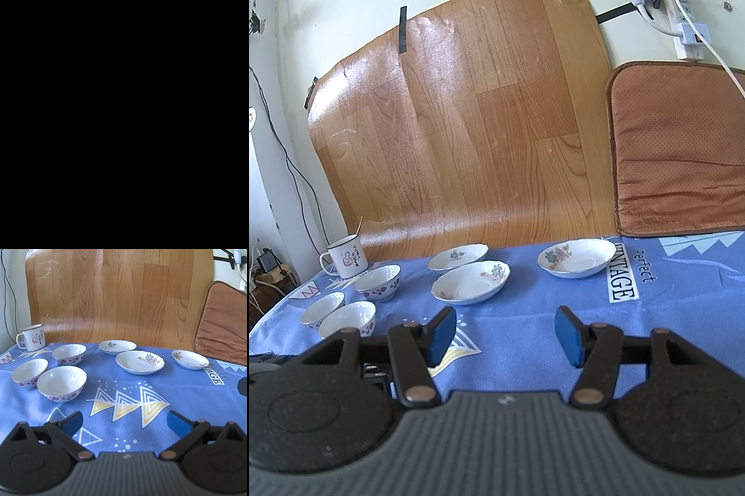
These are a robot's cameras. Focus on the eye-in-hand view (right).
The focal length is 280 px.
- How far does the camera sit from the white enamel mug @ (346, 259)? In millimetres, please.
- About 611 mm
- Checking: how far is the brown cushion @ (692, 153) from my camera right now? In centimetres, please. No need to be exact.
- About 41 cm
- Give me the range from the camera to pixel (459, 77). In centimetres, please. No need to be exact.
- About 50 cm
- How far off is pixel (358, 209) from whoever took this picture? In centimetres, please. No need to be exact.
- About 73 cm
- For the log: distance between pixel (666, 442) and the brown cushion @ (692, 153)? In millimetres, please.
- About 537 mm
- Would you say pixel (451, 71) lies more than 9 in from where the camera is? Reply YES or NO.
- YES
